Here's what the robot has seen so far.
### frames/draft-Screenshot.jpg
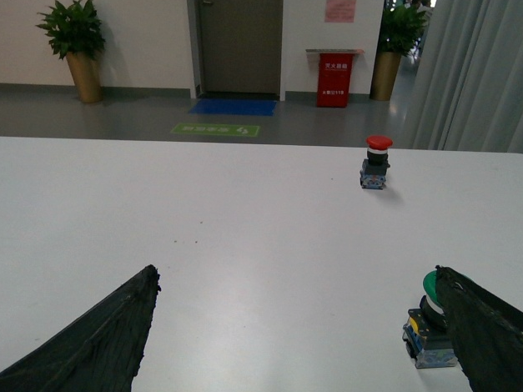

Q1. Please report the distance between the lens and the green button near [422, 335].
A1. 229 mm

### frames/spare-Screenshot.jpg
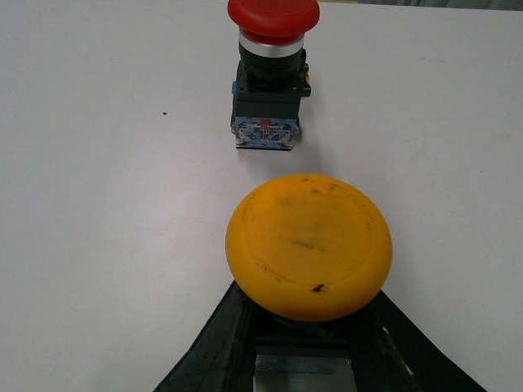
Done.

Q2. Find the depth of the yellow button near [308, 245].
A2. 70 mm

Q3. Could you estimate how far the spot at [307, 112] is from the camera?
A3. 204 mm

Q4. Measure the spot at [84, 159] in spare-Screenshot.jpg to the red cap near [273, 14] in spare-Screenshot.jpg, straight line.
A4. 120 mm

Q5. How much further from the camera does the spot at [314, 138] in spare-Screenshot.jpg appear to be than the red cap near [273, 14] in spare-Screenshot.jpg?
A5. 65 mm

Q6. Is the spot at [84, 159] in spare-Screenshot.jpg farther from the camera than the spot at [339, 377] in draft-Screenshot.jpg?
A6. no

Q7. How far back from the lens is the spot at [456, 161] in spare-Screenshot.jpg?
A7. 189 mm

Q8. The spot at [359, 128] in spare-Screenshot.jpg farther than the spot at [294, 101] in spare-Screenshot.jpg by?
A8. 41 mm

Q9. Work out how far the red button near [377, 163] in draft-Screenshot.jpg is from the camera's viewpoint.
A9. 481 mm

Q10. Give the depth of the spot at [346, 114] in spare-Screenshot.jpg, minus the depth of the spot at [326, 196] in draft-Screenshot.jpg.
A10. -277 mm

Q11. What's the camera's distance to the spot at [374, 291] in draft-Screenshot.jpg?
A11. 324 mm

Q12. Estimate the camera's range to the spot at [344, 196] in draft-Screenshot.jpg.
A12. 485 mm

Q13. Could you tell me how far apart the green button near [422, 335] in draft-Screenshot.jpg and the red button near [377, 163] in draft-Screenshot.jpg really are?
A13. 297 mm

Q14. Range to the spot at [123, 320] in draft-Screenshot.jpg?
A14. 78 mm

